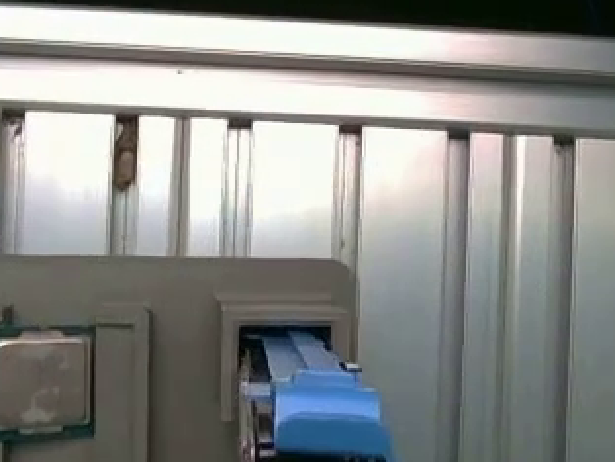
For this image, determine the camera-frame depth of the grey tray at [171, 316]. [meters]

0.264 meters

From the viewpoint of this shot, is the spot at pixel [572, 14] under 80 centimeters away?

no

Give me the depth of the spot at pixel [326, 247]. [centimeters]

28.0 centimeters

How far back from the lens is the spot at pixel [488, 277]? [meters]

0.288 meters

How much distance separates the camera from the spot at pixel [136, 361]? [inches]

10.0 inches

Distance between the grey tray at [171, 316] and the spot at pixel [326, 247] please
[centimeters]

6.0 centimeters

